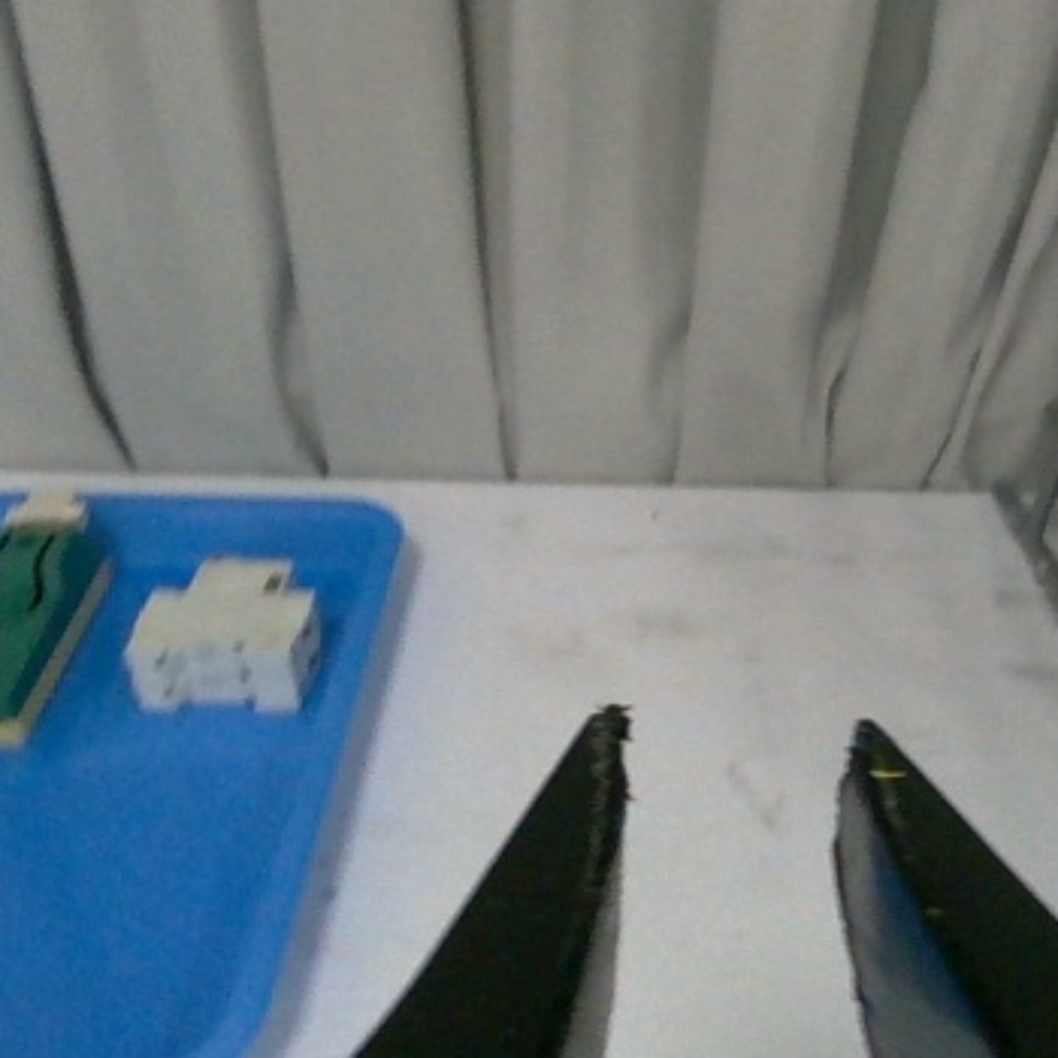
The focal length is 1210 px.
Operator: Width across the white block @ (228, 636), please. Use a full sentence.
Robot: A grasp on the white block @ (228, 636) requires a jaw opening of about 0.081 m.
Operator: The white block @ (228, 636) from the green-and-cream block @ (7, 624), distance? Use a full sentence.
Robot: The distance of the white block @ (228, 636) from the green-and-cream block @ (7, 624) is about 0.108 m.
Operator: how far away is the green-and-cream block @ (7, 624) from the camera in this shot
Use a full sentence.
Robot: The camera is separated from the green-and-cream block @ (7, 624) by 0.545 m.
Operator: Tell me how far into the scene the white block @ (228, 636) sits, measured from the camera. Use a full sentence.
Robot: The camera is separated from the white block @ (228, 636) by 0.527 m.
